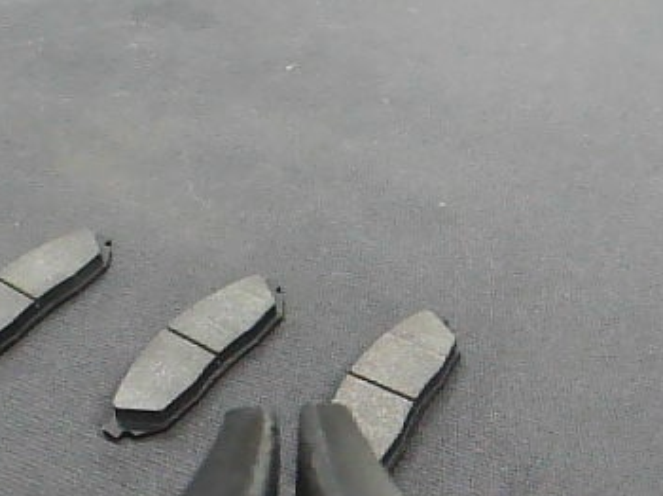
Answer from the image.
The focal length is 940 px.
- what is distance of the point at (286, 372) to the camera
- 0.435 m
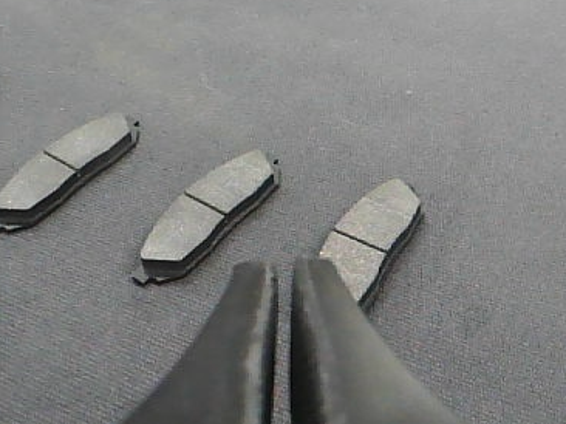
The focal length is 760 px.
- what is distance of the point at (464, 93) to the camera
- 0.514 m
